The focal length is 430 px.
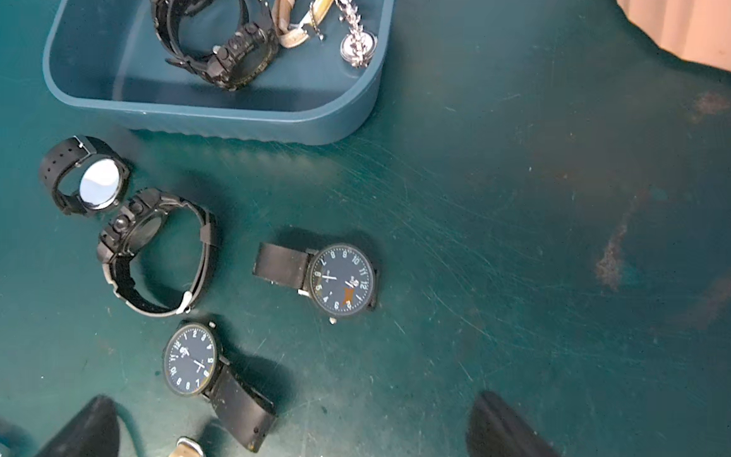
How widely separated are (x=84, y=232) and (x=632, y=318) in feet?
1.165

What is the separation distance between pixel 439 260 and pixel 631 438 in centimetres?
11.6

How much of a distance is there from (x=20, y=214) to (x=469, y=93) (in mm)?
360

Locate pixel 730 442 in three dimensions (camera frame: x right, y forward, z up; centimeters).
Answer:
(16.3, 24.4, -9.0)

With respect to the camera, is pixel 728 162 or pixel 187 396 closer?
pixel 187 396

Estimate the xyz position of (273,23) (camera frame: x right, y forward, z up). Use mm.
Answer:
(-65, 283, 135)

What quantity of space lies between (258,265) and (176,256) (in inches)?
2.83

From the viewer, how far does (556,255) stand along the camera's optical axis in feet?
0.882

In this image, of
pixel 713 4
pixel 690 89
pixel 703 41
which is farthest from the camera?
pixel 690 89

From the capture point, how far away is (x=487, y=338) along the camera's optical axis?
0.261 meters

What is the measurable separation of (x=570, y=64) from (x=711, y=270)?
13.0cm

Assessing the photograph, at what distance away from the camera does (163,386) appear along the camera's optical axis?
266mm

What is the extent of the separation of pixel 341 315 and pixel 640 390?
0.493 feet

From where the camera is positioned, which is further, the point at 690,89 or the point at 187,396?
the point at 690,89

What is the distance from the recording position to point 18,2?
363mm

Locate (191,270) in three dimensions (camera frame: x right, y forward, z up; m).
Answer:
(-0.123, 0.283, -0.027)

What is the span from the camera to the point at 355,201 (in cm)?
28.5

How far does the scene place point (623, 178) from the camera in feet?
0.906

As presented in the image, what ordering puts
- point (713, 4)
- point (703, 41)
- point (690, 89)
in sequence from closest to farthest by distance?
point (713, 4), point (703, 41), point (690, 89)

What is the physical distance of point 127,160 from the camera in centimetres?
30.9

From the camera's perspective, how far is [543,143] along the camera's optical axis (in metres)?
0.284

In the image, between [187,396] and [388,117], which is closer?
[187,396]

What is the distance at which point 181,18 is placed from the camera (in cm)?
32.6
